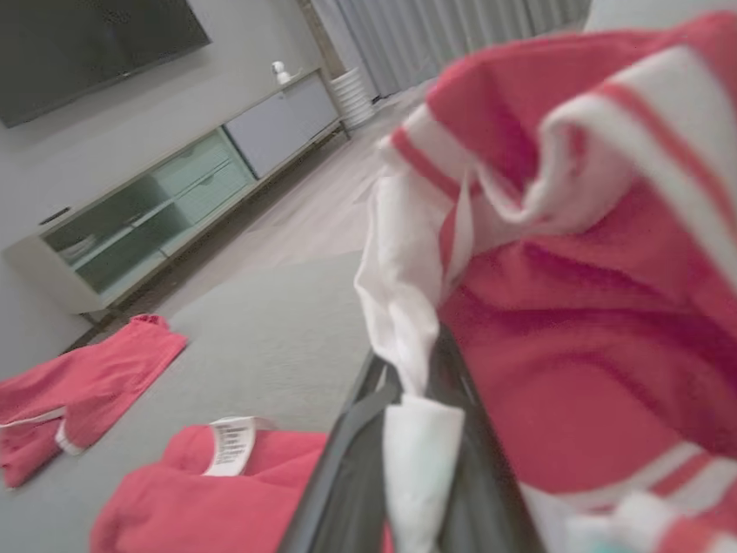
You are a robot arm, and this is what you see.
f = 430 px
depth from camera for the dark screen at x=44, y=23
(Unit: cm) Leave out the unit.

196.7

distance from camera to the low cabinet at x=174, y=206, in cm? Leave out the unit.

208.9

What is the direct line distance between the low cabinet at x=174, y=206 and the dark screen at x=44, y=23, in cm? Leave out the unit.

92.0

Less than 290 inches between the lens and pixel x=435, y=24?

Yes

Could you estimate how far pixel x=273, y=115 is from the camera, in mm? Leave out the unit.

2546

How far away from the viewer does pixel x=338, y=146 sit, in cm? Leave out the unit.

305.4

